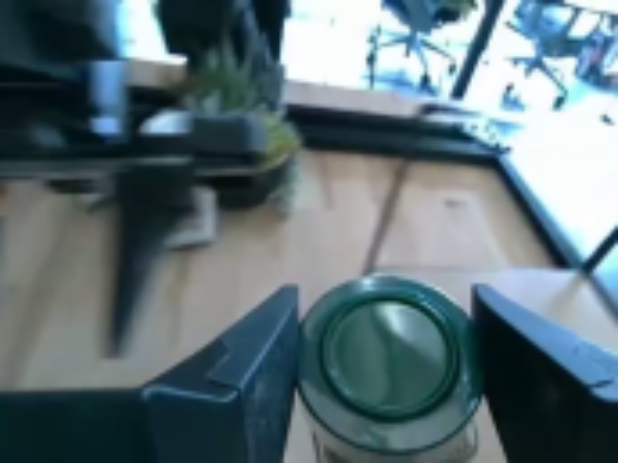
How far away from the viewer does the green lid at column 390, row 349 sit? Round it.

I'd say 9 cm.

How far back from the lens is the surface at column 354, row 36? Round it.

I'd say 293 cm.

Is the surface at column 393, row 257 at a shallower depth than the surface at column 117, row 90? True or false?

False

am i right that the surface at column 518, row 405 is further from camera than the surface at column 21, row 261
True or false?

False

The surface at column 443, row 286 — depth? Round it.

31 cm, roughly.

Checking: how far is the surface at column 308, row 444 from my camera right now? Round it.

It's 26 cm away.

